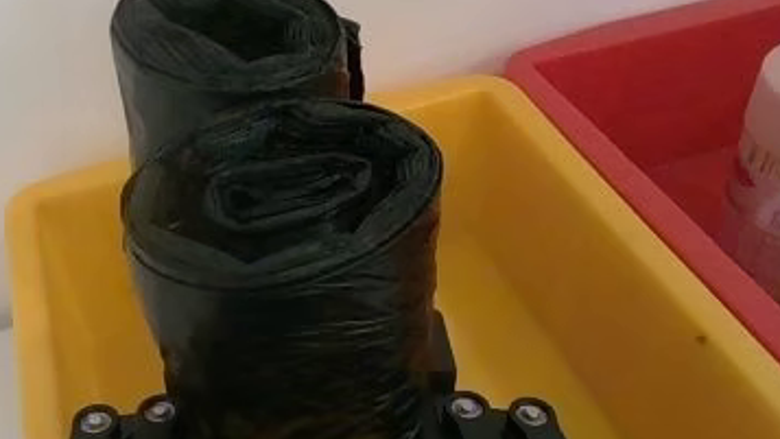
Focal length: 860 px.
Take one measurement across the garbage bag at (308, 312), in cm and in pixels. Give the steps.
True size ≈ 4.7 cm
Endpoints: (145, 312), (431, 312)
Apparent size = 431 - 145 = 286 px
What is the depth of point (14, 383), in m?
0.327
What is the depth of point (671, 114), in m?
0.346
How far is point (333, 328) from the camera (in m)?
0.133
